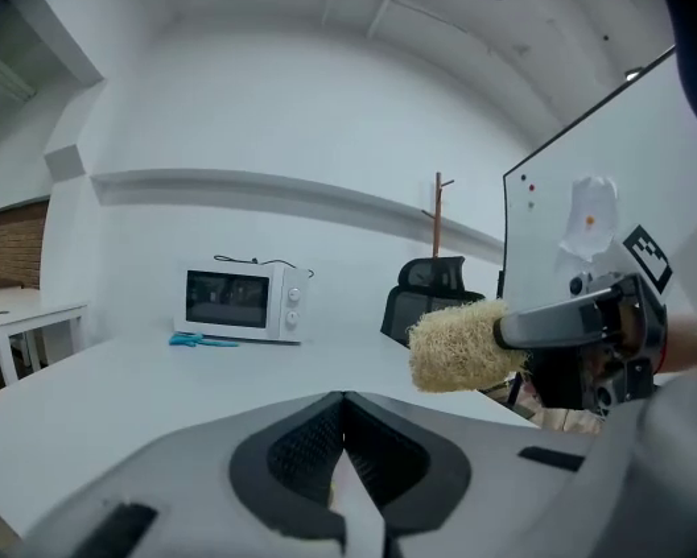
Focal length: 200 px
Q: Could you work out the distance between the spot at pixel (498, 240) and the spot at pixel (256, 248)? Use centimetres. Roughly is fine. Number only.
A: 173
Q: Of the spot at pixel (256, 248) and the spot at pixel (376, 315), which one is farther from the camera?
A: spot at pixel (376, 315)
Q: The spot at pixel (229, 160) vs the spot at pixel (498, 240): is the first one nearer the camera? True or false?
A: true
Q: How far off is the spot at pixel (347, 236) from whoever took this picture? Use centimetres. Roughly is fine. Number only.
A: 115
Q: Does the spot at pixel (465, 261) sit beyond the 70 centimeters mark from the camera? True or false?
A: true
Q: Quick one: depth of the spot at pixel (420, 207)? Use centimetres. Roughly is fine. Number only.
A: 114
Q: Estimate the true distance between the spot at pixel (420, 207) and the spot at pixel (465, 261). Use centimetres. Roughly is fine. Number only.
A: 62
